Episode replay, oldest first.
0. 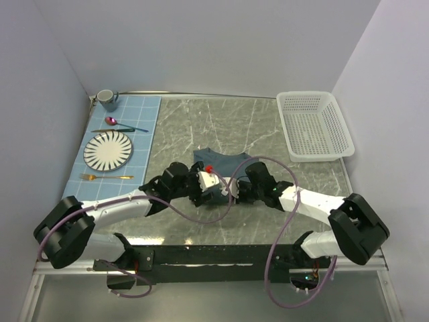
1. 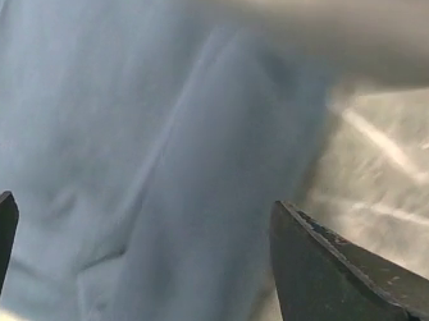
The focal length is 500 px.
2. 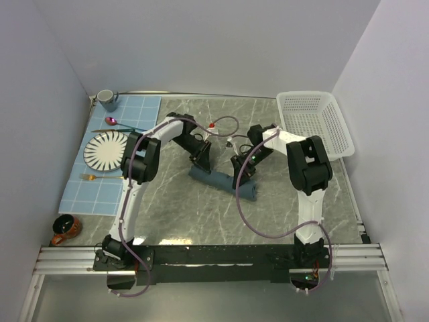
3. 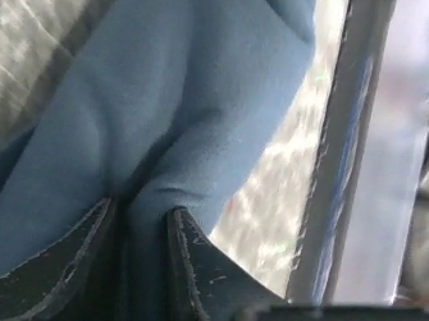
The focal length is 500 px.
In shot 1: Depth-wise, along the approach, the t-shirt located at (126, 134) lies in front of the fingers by 8.6 cm.
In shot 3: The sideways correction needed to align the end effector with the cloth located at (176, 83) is 1.0 cm right.
